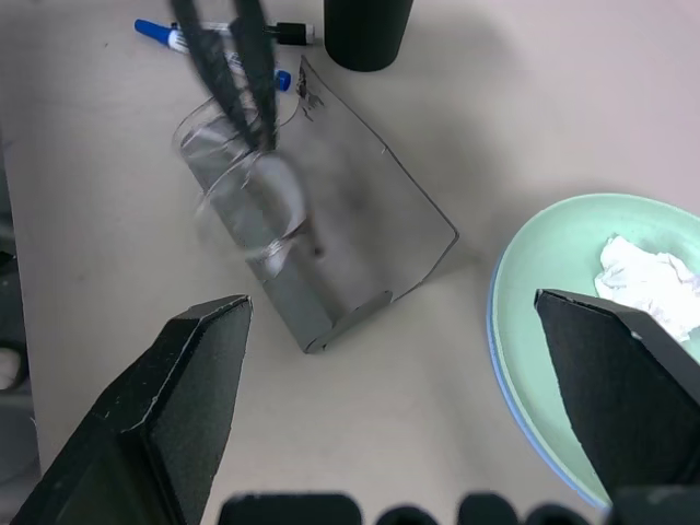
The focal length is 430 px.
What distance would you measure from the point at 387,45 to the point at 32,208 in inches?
9.77

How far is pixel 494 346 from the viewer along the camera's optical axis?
217 millimetres

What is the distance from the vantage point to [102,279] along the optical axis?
0.762 feet

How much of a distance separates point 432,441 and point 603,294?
0.136 m

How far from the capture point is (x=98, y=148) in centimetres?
26.5

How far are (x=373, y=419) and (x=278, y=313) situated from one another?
7.5cm

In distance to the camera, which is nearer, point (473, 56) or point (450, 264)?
point (450, 264)

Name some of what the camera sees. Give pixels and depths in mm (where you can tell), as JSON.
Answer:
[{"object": "crumpled white tissue", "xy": [652, 275], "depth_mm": 254}, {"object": "cup", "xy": [368, 27]}]

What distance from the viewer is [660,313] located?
246 mm

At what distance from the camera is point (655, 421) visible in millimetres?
66

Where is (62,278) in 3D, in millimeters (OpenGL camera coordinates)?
(-152, -9, -231)

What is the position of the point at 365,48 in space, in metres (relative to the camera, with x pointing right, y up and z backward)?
(0.014, 0.149, -0.301)

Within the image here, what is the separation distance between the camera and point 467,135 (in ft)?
1.000

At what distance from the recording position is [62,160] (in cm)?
25.9

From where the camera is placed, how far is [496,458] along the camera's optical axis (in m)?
0.214

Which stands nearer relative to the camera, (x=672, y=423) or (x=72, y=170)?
(x=672, y=423)

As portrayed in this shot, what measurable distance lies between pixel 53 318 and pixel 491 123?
301mm

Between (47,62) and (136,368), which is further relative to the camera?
(47,62)
